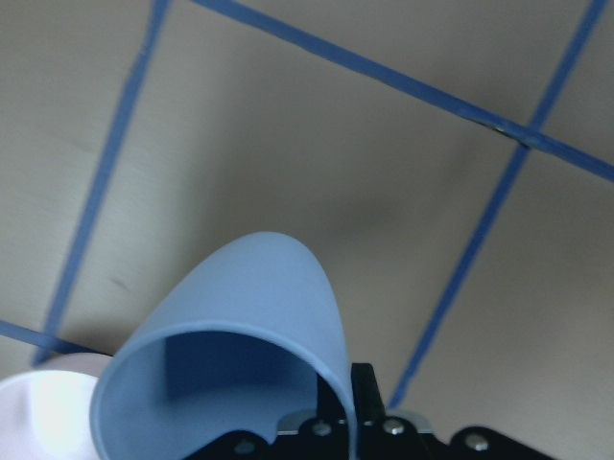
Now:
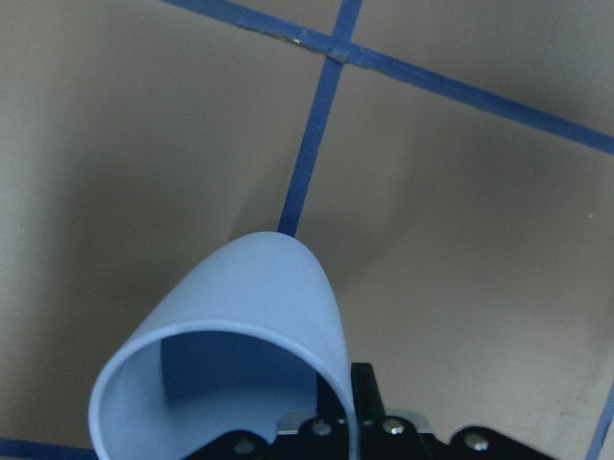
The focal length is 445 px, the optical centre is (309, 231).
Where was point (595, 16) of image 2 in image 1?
out of view
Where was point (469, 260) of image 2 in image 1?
[601, 307]
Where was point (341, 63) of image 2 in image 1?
[528, 148]
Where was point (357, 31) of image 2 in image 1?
[546, 124]
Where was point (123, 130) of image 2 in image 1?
[364, 183]
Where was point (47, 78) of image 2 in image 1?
[320, 142]
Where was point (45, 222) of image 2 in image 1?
[299, 242]
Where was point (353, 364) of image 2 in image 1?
on the gripper
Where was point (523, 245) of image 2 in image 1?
out of view
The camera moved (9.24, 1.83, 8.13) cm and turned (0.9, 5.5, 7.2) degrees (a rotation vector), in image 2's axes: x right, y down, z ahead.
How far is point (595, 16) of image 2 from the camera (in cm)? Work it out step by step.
In image 1: out of view, so can't triangulate
Estimated depth ≈ 24.4 cm
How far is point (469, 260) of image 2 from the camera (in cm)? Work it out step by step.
In image 1: (601, 307)
Lens distortion: small
Corrected for the turn = (601, 307) rotated by (-0.9, -5.5, -7.2) degrees = (551, 277)
Parallax in x = 551 - 469 = 82 px
Pixels from centre = 551 - 309 = 242 px
Depth = (focal length × move right - pixels from centre × move ahead) / parallax = (445 × 9.24 - 242 × 8.13) / 82 = (4111.8 - 1967.46) / 82 = 2144.34 / 82 = 26.2 cm
